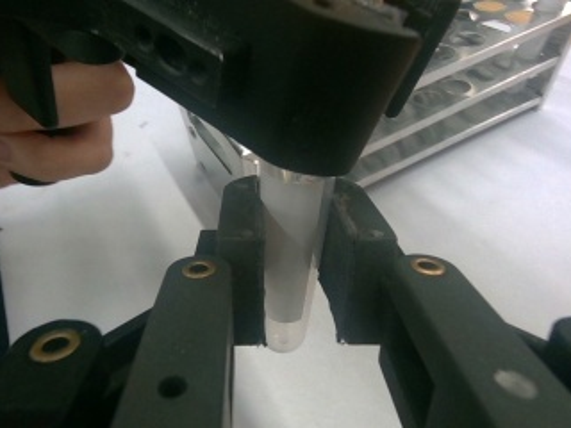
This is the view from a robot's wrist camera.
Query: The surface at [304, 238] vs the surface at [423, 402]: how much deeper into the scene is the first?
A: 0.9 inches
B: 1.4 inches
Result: A
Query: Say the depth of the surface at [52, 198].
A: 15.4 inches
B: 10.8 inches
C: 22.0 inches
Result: B
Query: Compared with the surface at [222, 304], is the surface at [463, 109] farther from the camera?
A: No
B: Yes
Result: B
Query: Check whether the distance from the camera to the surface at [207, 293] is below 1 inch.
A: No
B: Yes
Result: A
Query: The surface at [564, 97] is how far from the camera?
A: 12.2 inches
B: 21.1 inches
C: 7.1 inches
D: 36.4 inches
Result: A
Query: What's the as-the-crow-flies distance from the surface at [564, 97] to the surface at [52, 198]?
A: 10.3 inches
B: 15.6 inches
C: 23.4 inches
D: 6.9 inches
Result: B
